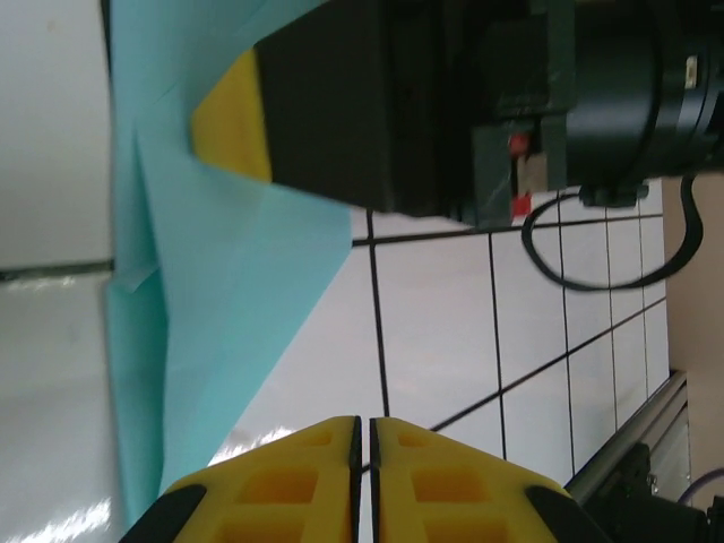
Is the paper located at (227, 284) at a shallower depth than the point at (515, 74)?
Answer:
no
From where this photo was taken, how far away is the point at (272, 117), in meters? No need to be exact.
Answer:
0.12 m
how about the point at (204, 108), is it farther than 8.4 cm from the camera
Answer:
yes
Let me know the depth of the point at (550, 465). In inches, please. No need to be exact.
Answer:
13 in
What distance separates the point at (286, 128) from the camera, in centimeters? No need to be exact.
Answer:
12 cm
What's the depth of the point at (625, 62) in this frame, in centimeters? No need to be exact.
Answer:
12 cm
